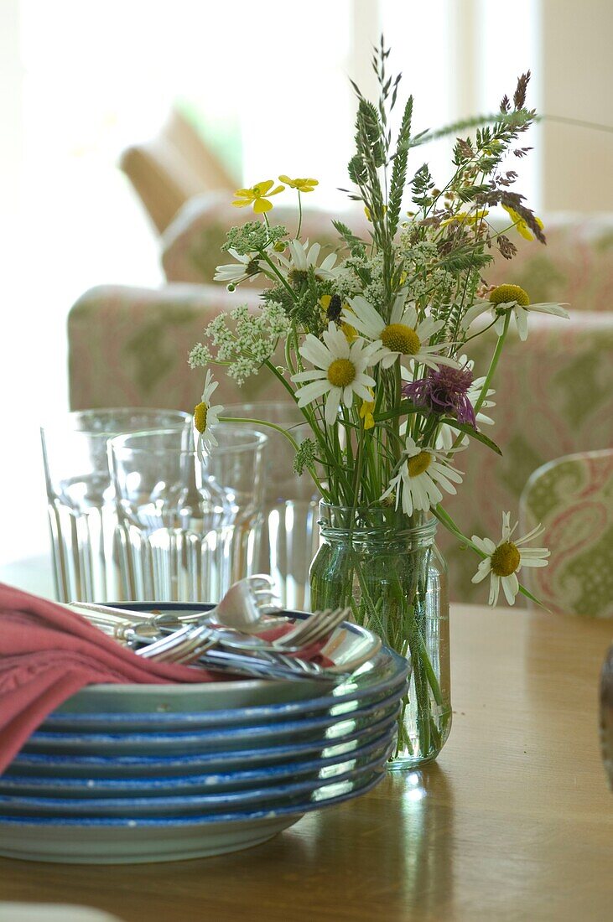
How much jaw opening does the glass jar require?
=> About 6.9 cm.
Tell me the width of the wildflower bouquet in the real world.
=> About 19.0 cm.
What's the overall length of the glass jar?
=> About 13.0 cm.
What is the true length of the wildflower bouquet, not its size in pixels?
=> About 36.3 cm.
Need the farther of the glass jar and the blue rimmed plate located at (x=193, y=763) from the camera.
=> The glass jar.
What is the distance between the camera and the white plate located at (x=333, y=702)?
=> About 83.9 cm.
